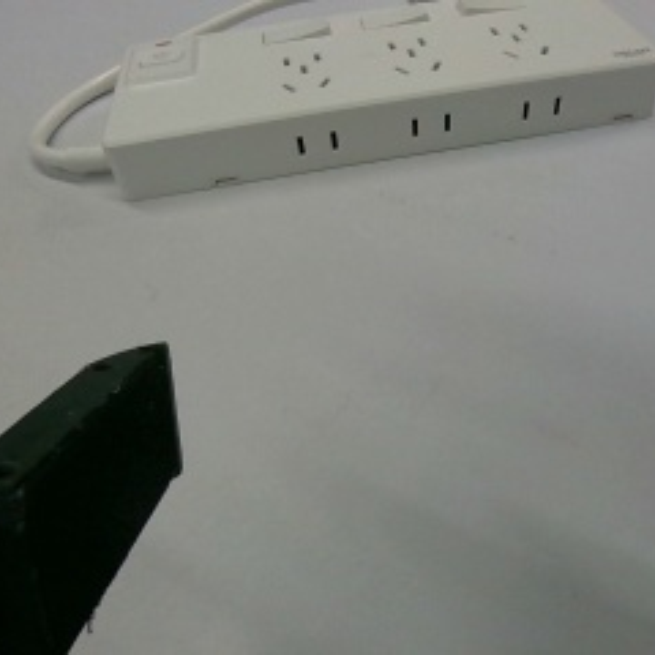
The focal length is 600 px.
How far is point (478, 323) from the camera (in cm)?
17.2
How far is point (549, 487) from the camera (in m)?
0.137
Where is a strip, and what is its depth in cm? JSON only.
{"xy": [380, 83], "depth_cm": 22.3}
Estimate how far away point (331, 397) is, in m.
0.158
